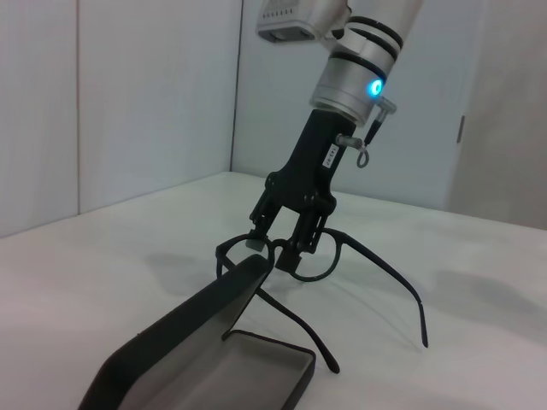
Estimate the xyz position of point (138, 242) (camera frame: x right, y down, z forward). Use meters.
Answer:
(-0.143, 0.038, 0.577)

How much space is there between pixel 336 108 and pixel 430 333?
0.20m

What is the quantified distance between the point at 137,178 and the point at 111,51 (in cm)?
17.7

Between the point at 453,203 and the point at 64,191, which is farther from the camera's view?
the point at 453,203

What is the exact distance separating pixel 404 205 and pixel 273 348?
1.809 ft

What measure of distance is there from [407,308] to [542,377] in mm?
123

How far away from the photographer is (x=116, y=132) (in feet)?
2.19

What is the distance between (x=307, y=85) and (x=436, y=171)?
25.9 centimetres

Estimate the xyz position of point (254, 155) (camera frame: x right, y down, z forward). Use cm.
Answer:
(-2.6, -9.6, 96.5)

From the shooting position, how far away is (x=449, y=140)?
0.84 meters

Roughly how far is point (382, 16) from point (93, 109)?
36.1cm

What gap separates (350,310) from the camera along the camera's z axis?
0.47 metres

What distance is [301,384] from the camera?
0.34 m

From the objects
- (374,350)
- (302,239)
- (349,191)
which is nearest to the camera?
(374,350)

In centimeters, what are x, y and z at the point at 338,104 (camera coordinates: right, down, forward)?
(5.8, -8.6, 43.3)

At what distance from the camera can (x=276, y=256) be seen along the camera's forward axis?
1.774 feet

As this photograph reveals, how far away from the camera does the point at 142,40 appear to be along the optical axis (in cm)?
68.0

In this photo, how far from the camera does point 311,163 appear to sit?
1.462 feet

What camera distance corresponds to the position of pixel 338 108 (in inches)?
17.04

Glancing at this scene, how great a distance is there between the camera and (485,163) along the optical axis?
85.6cm

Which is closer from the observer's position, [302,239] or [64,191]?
[302,239]

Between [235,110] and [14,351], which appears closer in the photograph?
[14,351]

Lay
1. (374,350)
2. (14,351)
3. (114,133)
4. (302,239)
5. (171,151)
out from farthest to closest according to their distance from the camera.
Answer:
(171,151) > (114,133) > (302,239) > (374,350) > (14,351)
